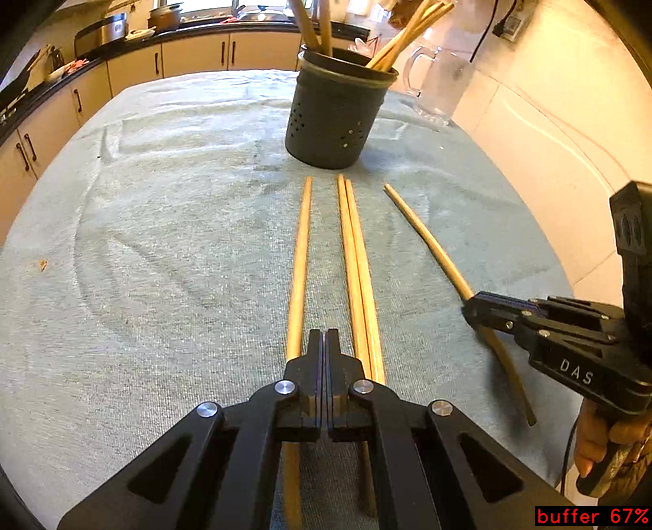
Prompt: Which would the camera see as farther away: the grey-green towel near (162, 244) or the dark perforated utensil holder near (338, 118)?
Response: the dark perforated utensil holder

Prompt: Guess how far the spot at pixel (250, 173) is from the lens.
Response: The spot at pixel (250, 173) sits about 185mm away.

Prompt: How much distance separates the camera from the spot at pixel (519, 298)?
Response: Looks like 181mm.

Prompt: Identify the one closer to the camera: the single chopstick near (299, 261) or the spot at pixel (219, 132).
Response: The nearer one is the single chopstick near (299, 261).

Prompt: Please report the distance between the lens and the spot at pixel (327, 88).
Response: 145mm.

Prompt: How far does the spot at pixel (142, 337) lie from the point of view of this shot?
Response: The camera is 105mm from the spot at pixel (142, 337).

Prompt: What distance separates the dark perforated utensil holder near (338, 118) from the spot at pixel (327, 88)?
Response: roughly 27mm

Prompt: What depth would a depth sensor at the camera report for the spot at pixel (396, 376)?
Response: It's about 125mm away.

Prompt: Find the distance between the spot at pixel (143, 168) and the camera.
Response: Estimated at 168mm.

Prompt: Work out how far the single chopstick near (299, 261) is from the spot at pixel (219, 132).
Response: approx 177mm

